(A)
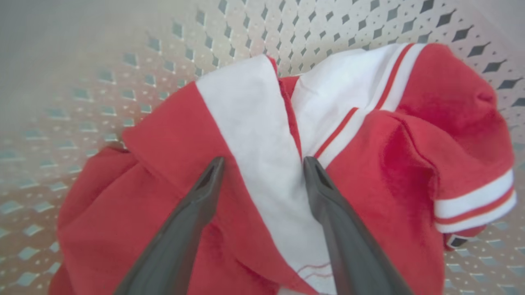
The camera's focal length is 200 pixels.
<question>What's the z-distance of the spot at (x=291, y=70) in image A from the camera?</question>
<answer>0.18 metres</answer>
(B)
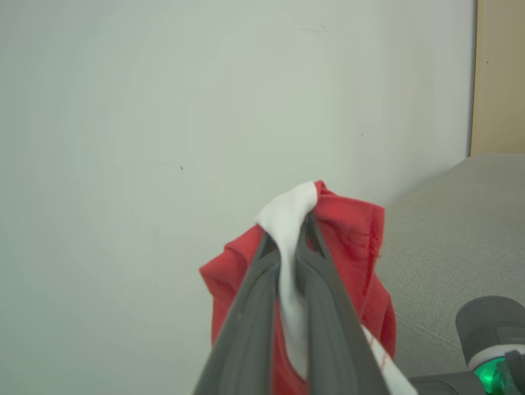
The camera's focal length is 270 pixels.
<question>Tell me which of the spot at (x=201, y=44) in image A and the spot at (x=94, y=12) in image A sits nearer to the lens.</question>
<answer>the spot at (x=94, y=12) in image A</answer>
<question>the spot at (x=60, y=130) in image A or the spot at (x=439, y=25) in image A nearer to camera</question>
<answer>the spot at (x=60, y=130) in image A</answer>
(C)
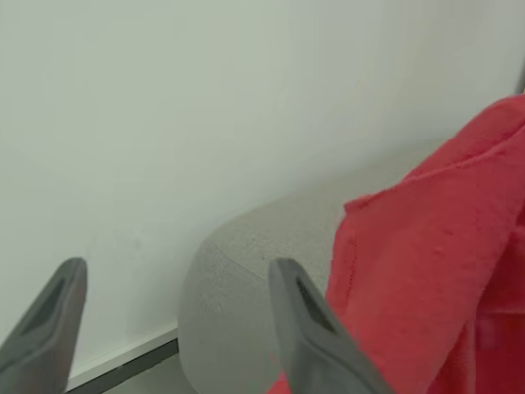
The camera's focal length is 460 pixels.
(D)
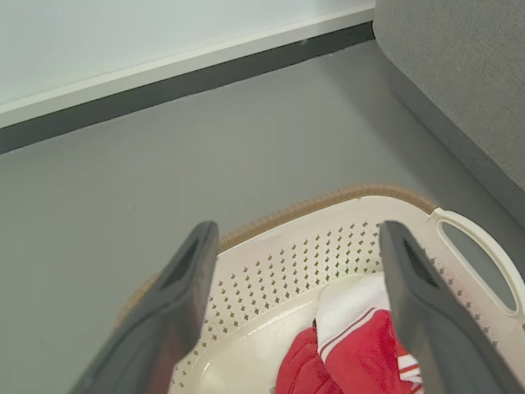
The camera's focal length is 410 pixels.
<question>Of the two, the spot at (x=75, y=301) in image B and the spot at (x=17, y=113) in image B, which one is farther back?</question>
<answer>the spot at (x=75, y=301) in image B</answer>
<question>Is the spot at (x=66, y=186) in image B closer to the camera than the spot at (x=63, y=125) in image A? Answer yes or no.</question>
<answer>no</answer>
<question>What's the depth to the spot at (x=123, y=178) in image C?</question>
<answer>0.62 metres</answer>
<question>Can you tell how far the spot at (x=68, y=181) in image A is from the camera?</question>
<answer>0.11 metres</answer>
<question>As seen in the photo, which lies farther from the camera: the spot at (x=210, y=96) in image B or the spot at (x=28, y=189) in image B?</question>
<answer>the spot at (x=210, y=96) in image B</answer>
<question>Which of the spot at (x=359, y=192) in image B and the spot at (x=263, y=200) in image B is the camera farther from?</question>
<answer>the spot at (x=359, y=192) in image B</answer>
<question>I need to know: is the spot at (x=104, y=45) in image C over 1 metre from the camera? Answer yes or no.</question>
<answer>no</answer>
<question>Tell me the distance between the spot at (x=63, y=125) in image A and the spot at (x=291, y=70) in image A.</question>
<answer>0.16 metres</answer>
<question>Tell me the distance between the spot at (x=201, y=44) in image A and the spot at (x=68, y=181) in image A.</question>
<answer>0.11 metres</answer>
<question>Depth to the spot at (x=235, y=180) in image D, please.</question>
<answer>0.56 metres</answer>
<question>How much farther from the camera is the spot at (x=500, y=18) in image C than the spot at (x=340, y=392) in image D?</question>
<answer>0.98 metres</answer>
